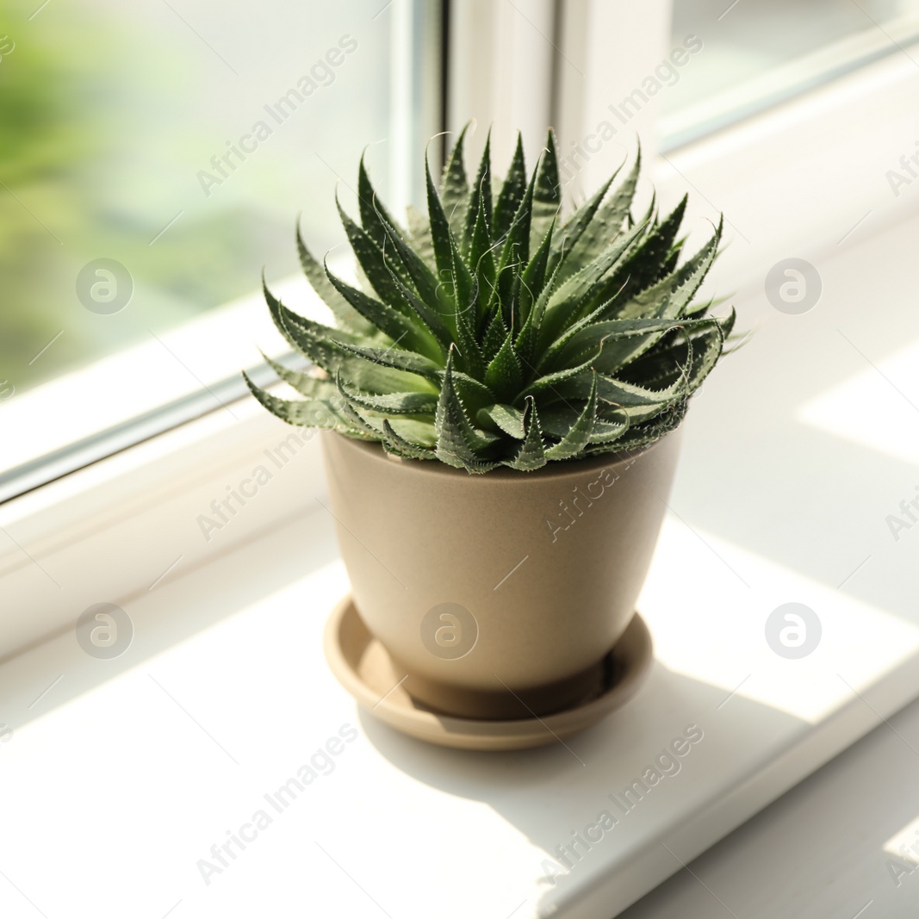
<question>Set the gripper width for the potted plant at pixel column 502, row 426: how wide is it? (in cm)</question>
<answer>About 14.5 centimetres.</answer>
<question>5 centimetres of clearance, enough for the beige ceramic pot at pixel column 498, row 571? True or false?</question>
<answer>False.</answer>
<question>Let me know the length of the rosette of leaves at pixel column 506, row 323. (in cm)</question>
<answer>About 16.7 centimetres.</answer>
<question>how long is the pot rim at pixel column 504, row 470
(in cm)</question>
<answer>About 11.5 centimetres.</answer>
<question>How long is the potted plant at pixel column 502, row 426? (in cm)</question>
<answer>About 20.8 centimetres.</answer>
